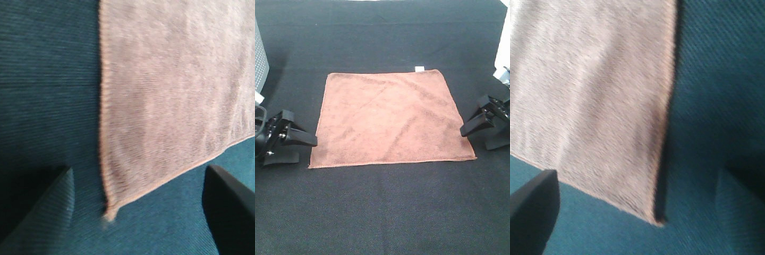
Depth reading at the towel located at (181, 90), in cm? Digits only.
18.9
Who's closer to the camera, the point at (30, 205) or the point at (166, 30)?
point at (30, 205)
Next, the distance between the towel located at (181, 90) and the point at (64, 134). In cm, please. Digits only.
10.0
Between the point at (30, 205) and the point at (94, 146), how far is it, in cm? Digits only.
5.4
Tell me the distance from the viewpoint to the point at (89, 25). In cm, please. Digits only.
12.5
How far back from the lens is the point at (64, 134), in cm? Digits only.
12.2
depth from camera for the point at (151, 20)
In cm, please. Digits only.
15.7
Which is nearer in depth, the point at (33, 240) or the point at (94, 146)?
point at (33, 240)
